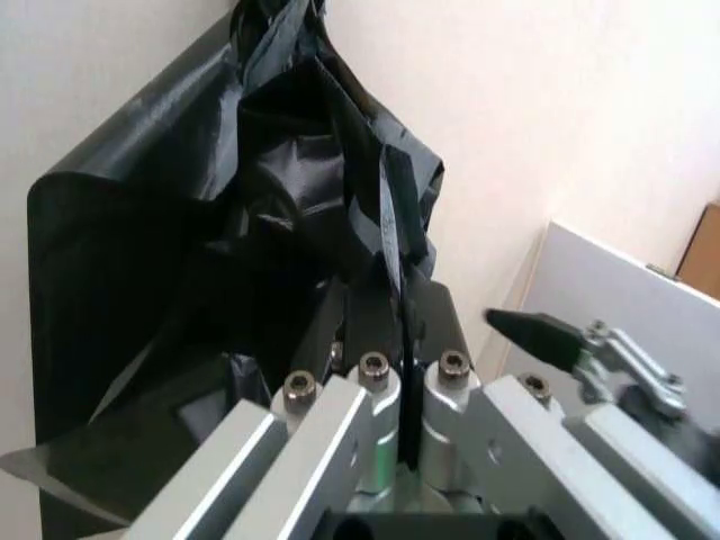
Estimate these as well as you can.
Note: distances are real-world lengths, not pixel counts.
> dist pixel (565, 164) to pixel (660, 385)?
57.4 centimeters
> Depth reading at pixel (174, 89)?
It's roughly 21.1 centimeters from the lens.
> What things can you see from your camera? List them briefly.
Black plastic bag, gripper fingers, another gripper, pale surface, white panel, brown object
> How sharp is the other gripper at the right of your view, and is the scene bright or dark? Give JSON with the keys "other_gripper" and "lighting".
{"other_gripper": "blurry", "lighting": "bright"}
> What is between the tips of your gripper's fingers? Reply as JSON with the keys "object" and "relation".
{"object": "black plastic bag", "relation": "between the gripper fingertips"}
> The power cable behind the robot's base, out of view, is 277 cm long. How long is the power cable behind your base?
The power cable behind my base is 277 cm long.
